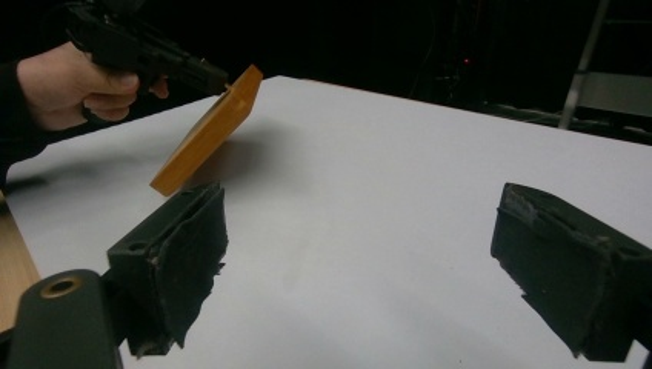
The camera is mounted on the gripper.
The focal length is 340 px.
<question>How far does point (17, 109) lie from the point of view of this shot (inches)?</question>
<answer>12.2in</answer>
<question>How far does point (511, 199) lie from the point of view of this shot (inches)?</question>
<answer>3.4in</answer>
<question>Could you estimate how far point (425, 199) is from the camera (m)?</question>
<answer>0.309m</answer>
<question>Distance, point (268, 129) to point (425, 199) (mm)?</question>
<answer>259mm</answer>
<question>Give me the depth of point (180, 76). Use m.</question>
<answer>0.326m</answer>
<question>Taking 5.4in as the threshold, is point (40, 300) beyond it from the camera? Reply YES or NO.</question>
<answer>NO</answer>
